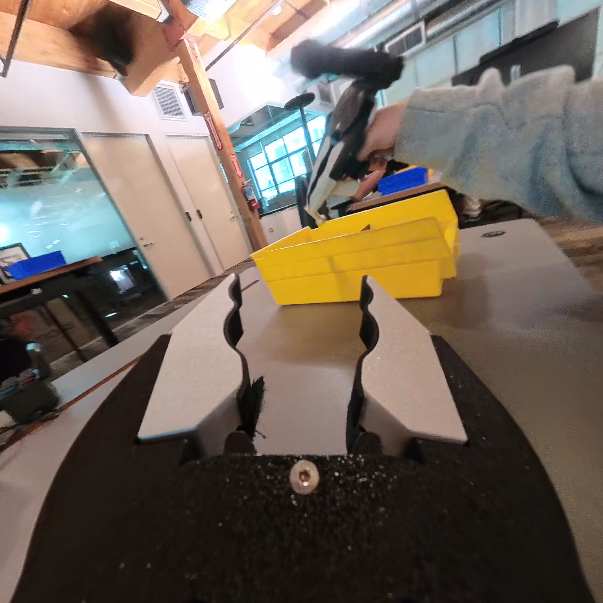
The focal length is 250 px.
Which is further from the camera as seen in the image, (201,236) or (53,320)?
(201,236)

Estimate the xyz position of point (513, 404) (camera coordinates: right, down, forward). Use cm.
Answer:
(14.1, 6.8, 16.8)

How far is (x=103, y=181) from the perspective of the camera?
328.9 centimetres

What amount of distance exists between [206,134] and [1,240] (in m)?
3.503

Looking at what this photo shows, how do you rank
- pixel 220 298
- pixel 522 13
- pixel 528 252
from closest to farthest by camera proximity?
pixel 220 298 → pixel 528 252 → pixel 522 13

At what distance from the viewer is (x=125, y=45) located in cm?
331.6

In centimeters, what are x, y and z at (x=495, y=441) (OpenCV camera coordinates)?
(4.6, 3.3, 6.0)

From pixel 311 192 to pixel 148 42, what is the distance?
4591 millimetres

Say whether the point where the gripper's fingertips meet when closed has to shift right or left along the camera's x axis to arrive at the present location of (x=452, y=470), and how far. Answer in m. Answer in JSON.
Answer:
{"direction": "right", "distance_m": 0.032}

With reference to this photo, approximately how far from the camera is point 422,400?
68mm

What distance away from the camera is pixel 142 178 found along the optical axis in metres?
3.798

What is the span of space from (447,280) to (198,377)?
372 millimetres

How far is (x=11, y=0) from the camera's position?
255.6 centimetres

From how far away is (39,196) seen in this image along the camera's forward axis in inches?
114.28

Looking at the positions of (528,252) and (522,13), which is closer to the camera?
(528,252)

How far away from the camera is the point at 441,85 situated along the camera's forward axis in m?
4.979

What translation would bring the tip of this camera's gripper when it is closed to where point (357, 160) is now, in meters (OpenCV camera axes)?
(0.073, -0.167, 0.176)

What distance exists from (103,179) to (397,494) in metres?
4.466

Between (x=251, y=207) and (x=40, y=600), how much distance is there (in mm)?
3986

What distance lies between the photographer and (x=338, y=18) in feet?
11.564

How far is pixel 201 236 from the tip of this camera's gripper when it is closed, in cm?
485.1

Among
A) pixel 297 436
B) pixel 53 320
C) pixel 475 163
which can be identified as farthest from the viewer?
pixel 53 320

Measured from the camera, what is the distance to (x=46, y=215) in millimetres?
2941

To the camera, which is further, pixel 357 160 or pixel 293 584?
pixel 357 160

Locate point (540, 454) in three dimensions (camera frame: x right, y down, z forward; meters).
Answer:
(0.130, 0.084, 0.138)

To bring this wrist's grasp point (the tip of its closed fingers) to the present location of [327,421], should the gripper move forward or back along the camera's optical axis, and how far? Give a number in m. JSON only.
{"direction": "forward", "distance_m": 0.051}

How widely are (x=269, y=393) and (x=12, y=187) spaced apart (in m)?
4.179
